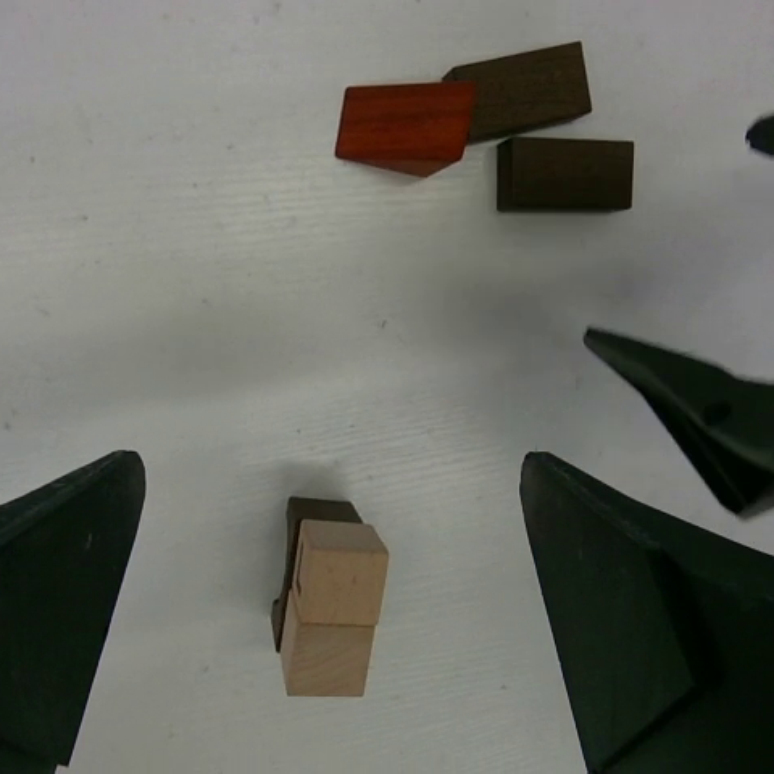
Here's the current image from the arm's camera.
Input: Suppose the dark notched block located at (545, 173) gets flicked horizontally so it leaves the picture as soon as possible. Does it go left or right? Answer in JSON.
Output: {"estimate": "right"}
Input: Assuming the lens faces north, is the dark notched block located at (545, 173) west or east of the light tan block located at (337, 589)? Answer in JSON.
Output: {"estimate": "east"}
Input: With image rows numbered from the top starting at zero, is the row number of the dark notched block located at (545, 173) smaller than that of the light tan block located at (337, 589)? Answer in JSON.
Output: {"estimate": "yes"}
